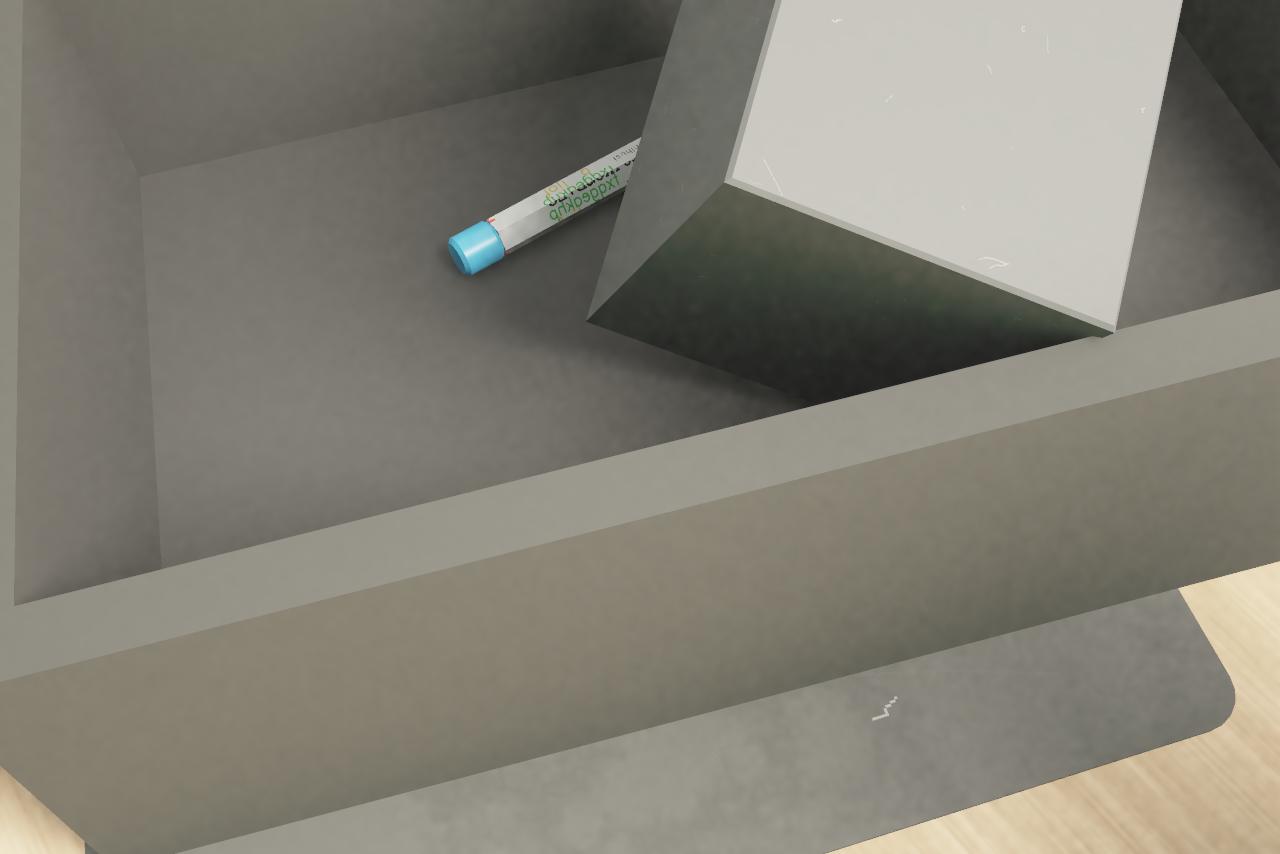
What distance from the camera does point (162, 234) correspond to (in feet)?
1.22

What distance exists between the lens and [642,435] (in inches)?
12.74

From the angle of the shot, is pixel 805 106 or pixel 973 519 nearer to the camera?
pixel 805 106

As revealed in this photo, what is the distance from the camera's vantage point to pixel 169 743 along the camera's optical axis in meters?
0.25

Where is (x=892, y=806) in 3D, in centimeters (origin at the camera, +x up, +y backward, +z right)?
(-7.1, -27.3, 4.7)

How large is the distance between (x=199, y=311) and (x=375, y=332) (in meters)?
0.05

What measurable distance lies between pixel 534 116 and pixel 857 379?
13.9cm

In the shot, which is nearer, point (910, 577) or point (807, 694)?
point (910, 577)

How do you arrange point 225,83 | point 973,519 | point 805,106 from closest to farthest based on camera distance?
point 805,106, point 973,519, point 225,83

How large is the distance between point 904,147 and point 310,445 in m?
0.16

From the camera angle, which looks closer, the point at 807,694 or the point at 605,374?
the point at 807,694

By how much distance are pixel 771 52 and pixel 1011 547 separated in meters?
0.10

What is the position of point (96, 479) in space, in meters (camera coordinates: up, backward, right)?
(-0.010, -0.284, -0.106)

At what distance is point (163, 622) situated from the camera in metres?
0.22

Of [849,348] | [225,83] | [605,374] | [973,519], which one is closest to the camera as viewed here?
[973,519]

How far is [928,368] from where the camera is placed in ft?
0.90

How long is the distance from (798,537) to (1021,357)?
4.7cm

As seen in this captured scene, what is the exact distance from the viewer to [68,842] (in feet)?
0.93

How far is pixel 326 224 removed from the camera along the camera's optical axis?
1.215ft

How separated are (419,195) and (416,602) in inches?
6.67

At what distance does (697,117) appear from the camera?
0.26 meters

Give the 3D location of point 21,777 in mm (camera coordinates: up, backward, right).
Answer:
(-58, -243, -103)

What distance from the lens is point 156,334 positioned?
35.3cm
